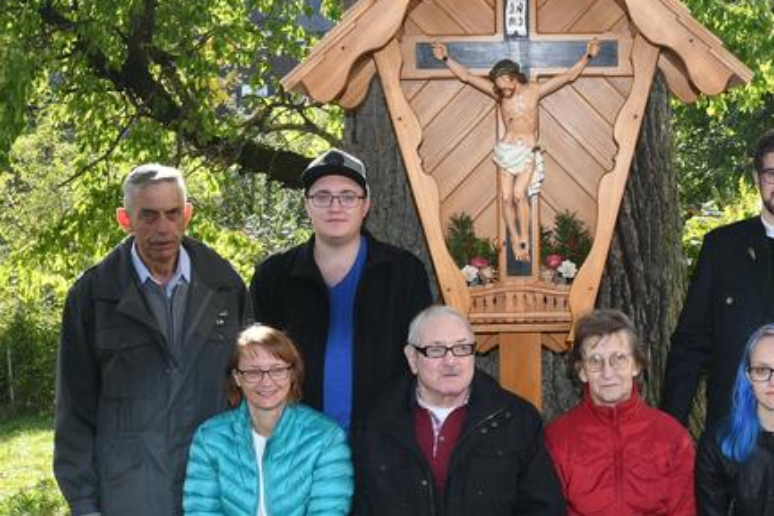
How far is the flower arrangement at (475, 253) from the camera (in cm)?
399.2
